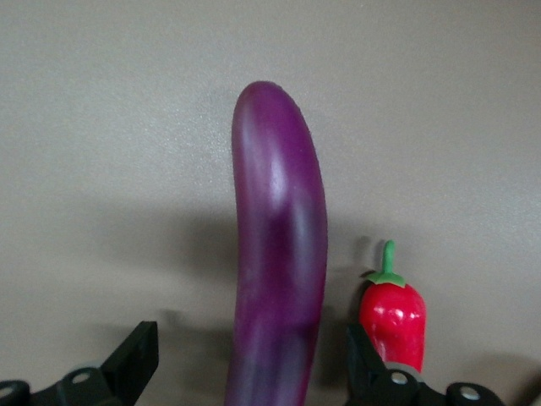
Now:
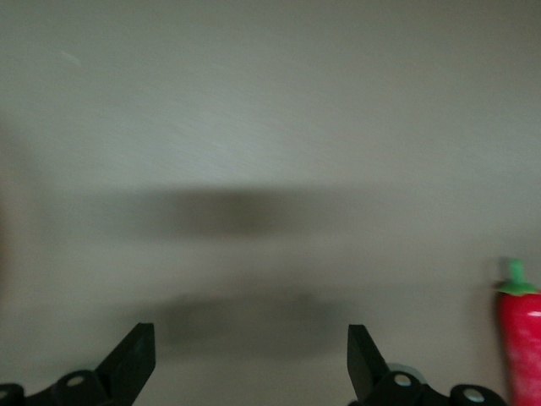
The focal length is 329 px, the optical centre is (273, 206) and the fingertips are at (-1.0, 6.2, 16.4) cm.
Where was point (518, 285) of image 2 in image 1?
[386, 274]
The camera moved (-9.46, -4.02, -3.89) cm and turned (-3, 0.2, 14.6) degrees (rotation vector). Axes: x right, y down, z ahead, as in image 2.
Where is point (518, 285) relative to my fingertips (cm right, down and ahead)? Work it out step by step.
In image 1: (386, 274)
Lens distortion: small
Without the rotation = (386, 274) rotated by (3, -0.2, -14.6) degrees = (395, 226)
Parallax in x = 395 - 518 = -123 px
Pixels from centre = 395 - 273 = 122 px
Depth = (focal length * move right - pixels from centre * move ahead) / parallax = (329 * (-9.46) - 122 * (-3.89)) / (-123) = (-3112.34 - (-474.58)) / (-123) = -2637.76 / (-123) = 21.4 cm
Right of the camera: about 16.2 cm
Down from the camera: about 5.2 cm
From the fingertips = (right, down, depth) - fingertips = (16.2, 5.2, 21.4) - (-1.0, 6.2, 16.4) = (17.2, -1.0, 5.0) cm
If I closed now, would that point be between the fingertips? no
